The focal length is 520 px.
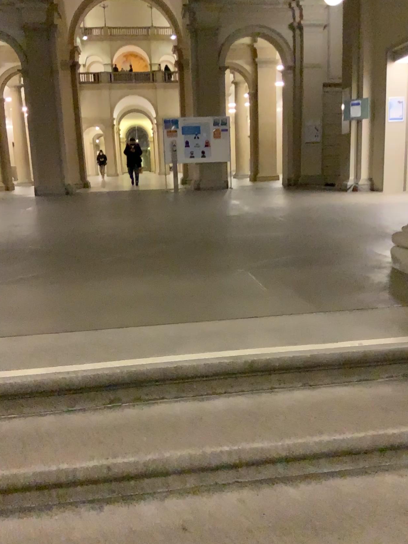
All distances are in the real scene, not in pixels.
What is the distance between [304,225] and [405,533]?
3.78m

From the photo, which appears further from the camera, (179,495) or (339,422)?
(339,422)

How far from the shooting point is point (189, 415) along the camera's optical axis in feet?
5.57

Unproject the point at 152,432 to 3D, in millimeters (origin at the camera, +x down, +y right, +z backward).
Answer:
(489, -157, -1597)

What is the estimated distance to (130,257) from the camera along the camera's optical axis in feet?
12.5

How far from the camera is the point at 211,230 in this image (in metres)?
4.90

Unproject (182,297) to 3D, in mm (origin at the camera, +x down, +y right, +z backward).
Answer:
(125, -110, -2618)

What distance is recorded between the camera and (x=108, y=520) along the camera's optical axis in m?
1.42

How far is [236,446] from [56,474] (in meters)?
0.52

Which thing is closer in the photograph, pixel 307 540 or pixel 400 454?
pixel 307 540

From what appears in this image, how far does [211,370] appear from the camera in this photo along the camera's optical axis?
1837 mm

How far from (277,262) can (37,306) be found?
159cm

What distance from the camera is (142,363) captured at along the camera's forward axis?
1.79m

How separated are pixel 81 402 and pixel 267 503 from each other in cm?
71

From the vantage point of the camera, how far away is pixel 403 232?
3015mm

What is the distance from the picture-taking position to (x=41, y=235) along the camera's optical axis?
483cm

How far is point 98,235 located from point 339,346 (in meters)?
3.34

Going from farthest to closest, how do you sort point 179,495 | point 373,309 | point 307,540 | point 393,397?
point 373,309, point 393,397, point 179,495, point 307,540

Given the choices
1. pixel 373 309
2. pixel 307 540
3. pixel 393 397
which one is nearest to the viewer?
pixel 307 540

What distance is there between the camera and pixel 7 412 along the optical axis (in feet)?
5.68

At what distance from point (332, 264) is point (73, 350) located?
1917 mm

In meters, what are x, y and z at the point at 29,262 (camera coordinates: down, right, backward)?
(-0.07, -1.24, -3.71)
